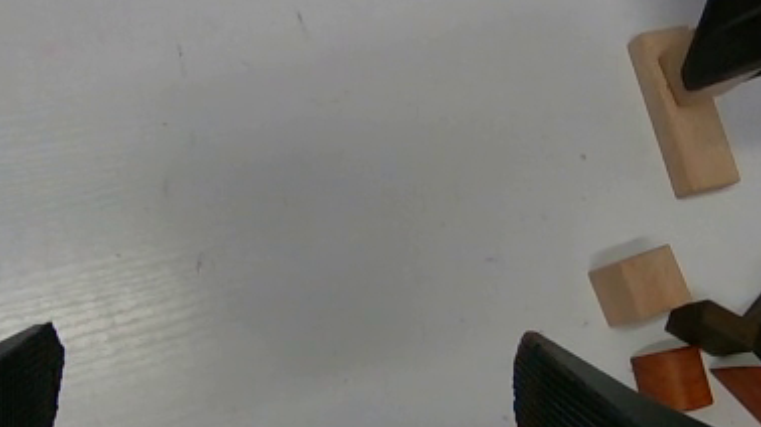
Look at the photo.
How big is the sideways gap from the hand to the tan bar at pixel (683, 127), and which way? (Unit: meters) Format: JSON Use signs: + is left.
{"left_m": -0.195}

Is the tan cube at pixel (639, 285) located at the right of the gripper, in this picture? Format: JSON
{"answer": true}

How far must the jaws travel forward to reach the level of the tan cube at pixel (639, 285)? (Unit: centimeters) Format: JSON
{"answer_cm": 14.2}

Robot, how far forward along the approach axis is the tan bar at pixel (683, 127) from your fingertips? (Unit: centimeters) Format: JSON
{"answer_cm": 22.9}

